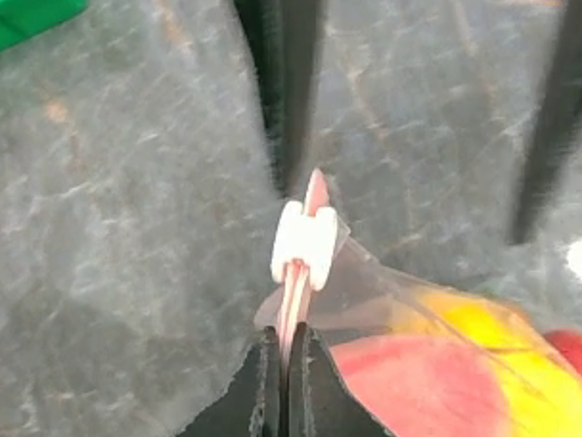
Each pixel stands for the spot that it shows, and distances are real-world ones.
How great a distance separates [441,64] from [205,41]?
158 millimetres

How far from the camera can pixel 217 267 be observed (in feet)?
1.526

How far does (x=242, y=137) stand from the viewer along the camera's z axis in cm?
48.0

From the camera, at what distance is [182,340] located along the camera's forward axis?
0.461 metres

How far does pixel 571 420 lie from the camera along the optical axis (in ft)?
0.746

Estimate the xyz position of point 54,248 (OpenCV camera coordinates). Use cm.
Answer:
(-15.9, 2.0, 50.6)

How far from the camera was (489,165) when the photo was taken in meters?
0.426

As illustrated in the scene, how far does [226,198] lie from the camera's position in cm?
47.3

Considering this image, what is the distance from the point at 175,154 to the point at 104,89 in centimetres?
7.7

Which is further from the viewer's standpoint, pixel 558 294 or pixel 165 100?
pixel 165 100

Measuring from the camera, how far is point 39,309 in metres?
0.499

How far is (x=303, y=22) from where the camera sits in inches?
6.50

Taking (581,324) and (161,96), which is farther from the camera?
(161,96)

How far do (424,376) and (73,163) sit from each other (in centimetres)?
37.6

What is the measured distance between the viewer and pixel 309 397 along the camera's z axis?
0.108 meters

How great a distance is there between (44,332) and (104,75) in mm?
180

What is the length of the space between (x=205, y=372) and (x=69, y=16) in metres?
0.275

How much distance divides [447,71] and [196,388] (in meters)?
0.241

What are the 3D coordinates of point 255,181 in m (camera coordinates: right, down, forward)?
(-0.022, -0.023, 0.471)

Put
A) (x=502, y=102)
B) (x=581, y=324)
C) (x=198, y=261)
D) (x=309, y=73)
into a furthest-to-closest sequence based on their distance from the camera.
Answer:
1. (x=198, y=261)
2. (x=502, y=102)
3. (x=581, y=324)
4. (x=309, y=73)

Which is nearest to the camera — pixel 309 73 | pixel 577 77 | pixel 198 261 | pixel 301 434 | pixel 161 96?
pixel 301 434

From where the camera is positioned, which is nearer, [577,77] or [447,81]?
[577,77]

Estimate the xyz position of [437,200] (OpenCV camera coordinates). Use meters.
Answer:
(0.084, -0.010, 0.431)
